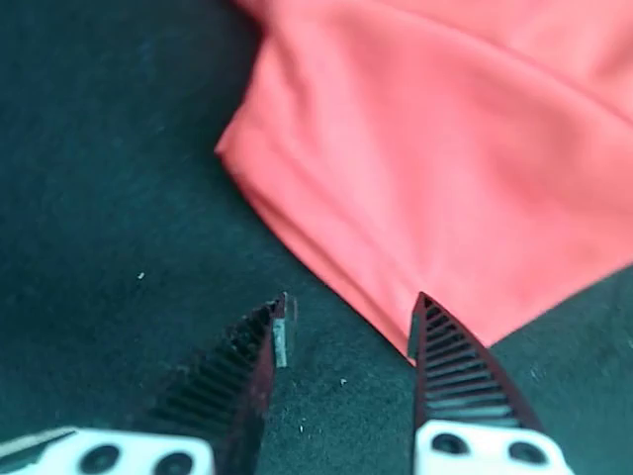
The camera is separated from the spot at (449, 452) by 7.6 cm.
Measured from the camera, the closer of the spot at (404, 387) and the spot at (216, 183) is the spot at (216, 183).
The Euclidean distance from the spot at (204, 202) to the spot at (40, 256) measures 6.1 cm.
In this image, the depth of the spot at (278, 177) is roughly 15.0 cm.
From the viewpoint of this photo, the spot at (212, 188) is 15.2 cm away.
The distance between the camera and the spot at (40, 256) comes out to 15.8 cm.
